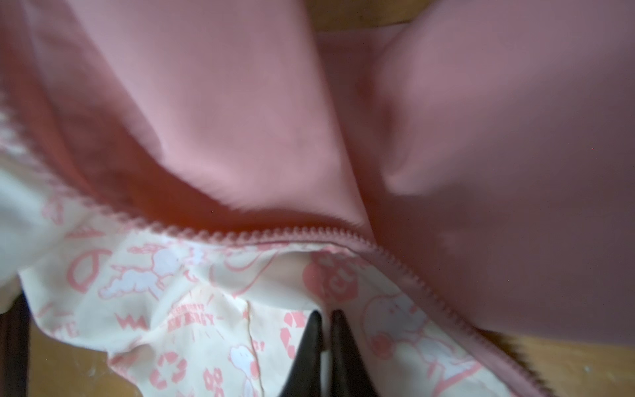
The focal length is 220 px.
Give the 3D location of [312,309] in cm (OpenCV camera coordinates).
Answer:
(-0.5, 4.5, 9.4)

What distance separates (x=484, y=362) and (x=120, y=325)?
0.761 feet

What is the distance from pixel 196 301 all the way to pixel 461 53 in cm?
20.7

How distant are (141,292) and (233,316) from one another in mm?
74

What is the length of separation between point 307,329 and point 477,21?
0.461ft

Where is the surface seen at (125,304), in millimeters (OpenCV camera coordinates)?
(-142, 72, 158)

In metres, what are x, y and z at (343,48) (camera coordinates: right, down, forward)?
(0.012, -0.085, 0.136)

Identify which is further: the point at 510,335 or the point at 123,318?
the point at 123,318

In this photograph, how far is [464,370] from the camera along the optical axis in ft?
0.345

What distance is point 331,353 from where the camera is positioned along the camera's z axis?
7.3 cm

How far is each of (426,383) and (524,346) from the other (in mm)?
48

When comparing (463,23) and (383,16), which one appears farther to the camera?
(383,16)

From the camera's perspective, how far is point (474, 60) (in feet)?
0.327

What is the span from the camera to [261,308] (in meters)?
0.129

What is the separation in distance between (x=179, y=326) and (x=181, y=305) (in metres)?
0.018

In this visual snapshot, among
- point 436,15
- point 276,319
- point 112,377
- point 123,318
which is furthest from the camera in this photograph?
point 112,377

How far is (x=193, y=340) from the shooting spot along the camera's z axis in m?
0.164

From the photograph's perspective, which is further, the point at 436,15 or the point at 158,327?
the point at 158,327

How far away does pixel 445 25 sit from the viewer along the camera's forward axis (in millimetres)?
103

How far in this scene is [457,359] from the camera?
10.6cm

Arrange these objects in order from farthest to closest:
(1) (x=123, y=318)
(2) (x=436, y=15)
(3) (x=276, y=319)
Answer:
1. (1) (x=123, y=318)
2. (3) (x=276, y=319)
3. (2) (x=436, y=15)

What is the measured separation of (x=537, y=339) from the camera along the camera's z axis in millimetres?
100

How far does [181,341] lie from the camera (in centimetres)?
17.0
